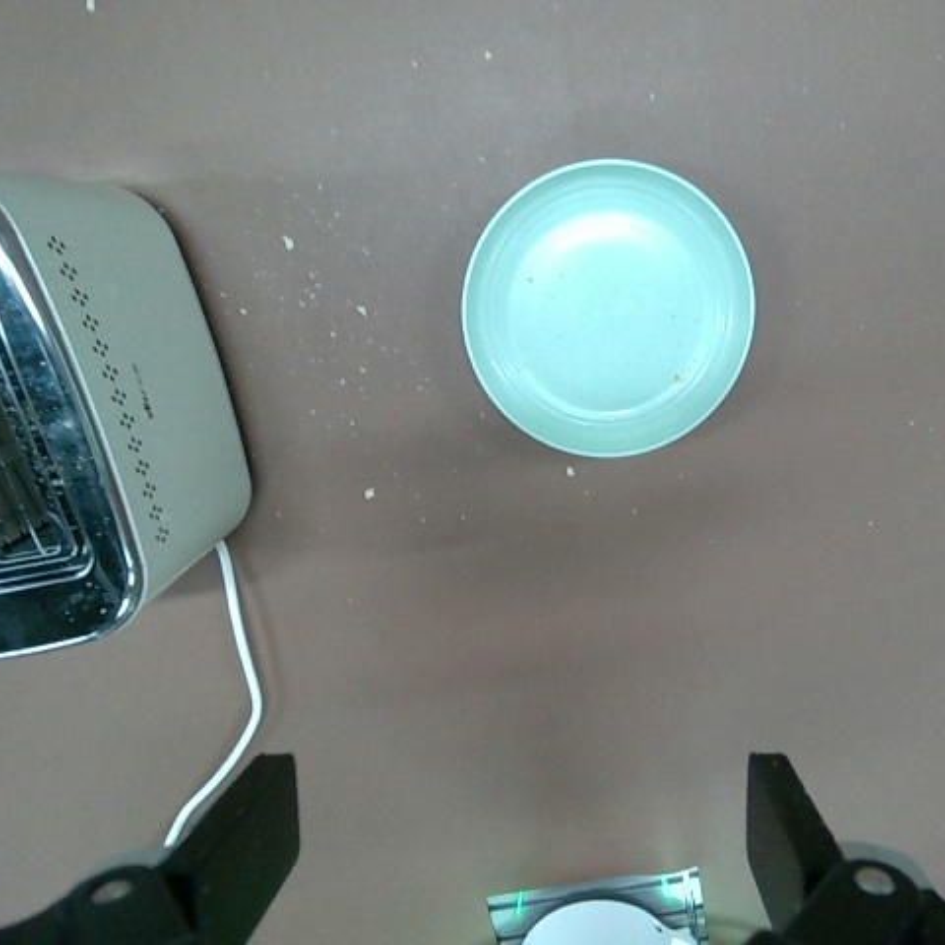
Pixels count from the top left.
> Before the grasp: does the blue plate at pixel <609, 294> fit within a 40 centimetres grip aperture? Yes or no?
yes
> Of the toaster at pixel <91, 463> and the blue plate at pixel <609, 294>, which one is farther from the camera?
the blue plate
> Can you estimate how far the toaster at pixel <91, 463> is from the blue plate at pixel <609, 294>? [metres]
roughly 0.330 metres
